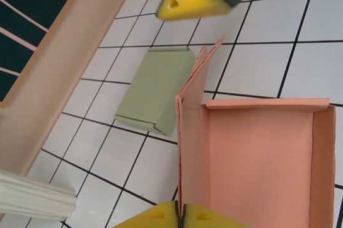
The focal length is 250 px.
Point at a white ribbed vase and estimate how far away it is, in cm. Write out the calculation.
Position in the image: (25, 193)
Opposite edges: (23, 215), (28, 178)
Size in pixels = √((28 − 23)² + (215 − 178)²) = 37 px
Real size ≈ 5.7 cm
Depth = focal length × real size ÷ size in pixels = 250 × 5.7 ÷ 37 = 38.5 cm
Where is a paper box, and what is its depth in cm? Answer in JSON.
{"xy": [261, 174], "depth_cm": 23.0}
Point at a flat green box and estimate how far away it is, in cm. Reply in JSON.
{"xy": [156, 91], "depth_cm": 42.1}
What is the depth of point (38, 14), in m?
0.578
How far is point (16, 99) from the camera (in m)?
0.571
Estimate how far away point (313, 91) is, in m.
0.329
